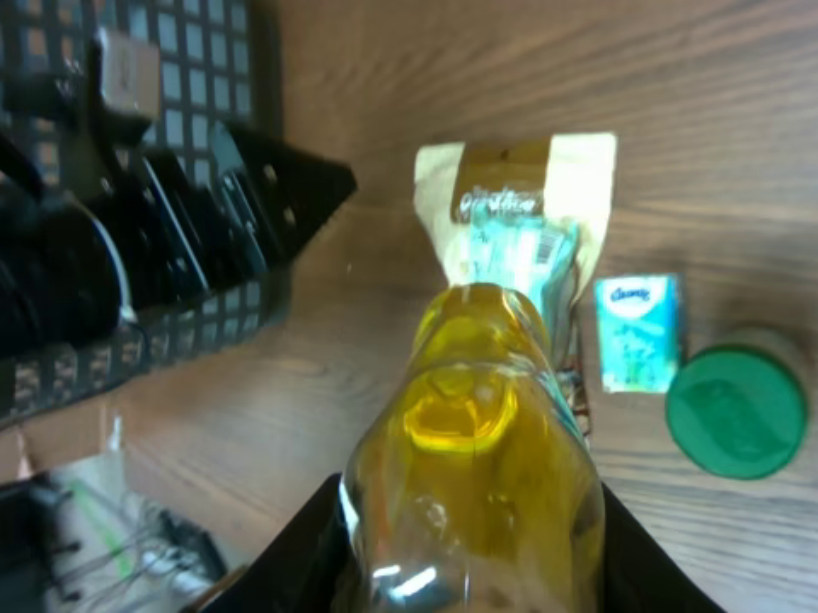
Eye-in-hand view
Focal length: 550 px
Please estimate the real-world length of the teal packet @ (x=636, y=298), taking its longest visible dimension. Round it.
Answer:
7 cm
What width must the gripper clear to close on the teal packet @ (x=636, y=298)? Round it.
Answer:
5 cm
